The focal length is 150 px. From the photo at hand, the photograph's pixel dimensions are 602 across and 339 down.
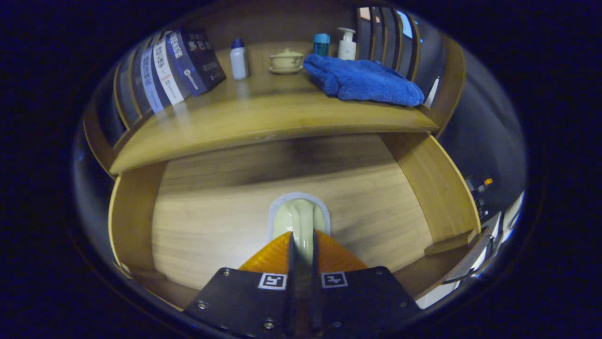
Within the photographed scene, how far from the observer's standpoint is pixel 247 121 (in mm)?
157

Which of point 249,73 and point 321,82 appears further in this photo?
point 249,73

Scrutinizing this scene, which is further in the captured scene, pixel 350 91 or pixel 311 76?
pixel 311 76

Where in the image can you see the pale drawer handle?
(300, 219)

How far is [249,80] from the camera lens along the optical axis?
275 millimetres

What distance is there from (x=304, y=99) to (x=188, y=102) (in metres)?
0.231

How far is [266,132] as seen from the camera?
0.471 ft

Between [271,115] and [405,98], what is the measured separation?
201 millimetres

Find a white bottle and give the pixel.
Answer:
[238,60]

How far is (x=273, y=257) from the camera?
0.308 feet

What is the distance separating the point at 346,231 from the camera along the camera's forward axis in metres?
0.187

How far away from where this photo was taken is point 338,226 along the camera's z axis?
7.55 inches

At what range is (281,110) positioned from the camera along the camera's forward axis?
6.81 inches

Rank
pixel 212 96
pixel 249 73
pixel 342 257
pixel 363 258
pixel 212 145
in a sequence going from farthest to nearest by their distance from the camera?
1. pixel 249 73
2. pixel 212 96
3. pixel 363 258
4. pixel 212 145
5. pixel 342 257

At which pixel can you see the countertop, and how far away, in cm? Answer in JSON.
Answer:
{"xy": [244, 122], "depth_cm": 15.4}

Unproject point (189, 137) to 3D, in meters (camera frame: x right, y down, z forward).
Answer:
(-0.127, -0.044, 0.140)

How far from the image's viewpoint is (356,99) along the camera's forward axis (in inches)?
7.81

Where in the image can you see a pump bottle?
[346, 44]

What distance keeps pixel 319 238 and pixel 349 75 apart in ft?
0.725

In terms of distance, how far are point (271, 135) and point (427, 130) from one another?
0.236 m

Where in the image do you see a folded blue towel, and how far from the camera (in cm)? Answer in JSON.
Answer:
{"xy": [364, 80], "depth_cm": 15.9}

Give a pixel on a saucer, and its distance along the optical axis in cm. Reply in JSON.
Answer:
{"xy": [286, 71], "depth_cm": 27.1}

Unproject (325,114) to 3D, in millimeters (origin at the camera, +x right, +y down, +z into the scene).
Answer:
(28, -74, 168)
